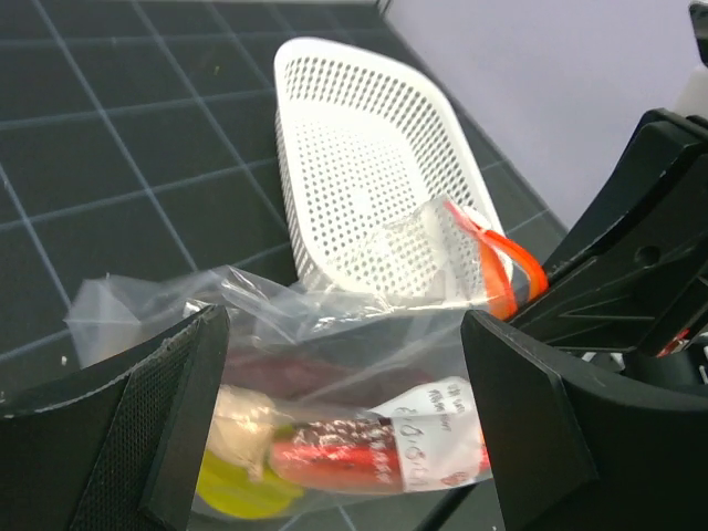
Question: So how far away from us is the spot at pixel x=483, y=367 in this picture?
Answer: 0.128 meters

Question: Tell me the distance between the camera and the spot at pixel x=39, y=378.
Answer: 0.310 meters

Question: So how far away from us is the spot at pixel x=633, y=93 in this picture?
Answer: 0.609 meters

Question: Find the distance between the spot at pixel x=39, y=378 and the spot at pixel x=264, y=179.
Answer: 0.284 meters

Question: Depth-wise, the spot at pixel x=212, y=89 or the spot at pixel x=8, y=143: which comes first?
Answer: the spot at pixel x=8, y=143

Question: Estimate depth: the spot at pixel x=319, y=509.
Answer: 0.338 meters

Question: distance from camera to the spot at pixel x=264, y=179?
Answer: 0.490 meters

